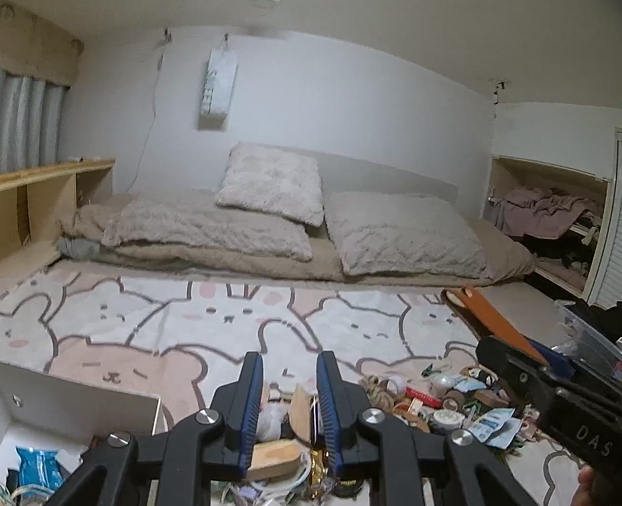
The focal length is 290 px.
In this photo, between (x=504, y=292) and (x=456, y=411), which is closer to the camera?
(x=456, y=411)

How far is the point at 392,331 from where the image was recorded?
26.82 inches

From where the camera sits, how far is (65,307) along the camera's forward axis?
489 millimetres

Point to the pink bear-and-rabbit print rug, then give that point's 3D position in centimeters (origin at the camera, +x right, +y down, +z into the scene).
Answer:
(203,321), at (-23.4, 14.8, 59.8)

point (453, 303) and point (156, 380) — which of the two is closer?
point (453, 303)

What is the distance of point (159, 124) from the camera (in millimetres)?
1062

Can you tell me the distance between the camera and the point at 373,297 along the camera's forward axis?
0.83 meters

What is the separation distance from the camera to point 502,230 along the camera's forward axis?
1.37 meters

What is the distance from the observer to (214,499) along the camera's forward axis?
232 mm

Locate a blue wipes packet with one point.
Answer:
(38, 467)

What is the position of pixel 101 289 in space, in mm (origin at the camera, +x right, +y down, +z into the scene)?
(-534, 79, 607)

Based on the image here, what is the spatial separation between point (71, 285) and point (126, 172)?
2.329 ft

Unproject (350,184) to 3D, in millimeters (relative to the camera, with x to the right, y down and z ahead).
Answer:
(185, -322, 1337)

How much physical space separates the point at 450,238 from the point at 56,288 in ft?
4.42

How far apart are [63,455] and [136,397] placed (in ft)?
0.46

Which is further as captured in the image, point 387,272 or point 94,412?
point 387,272

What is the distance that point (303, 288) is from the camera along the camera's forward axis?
2.641 ft

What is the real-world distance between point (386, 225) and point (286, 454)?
890 millimetres

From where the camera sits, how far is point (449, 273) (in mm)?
1041
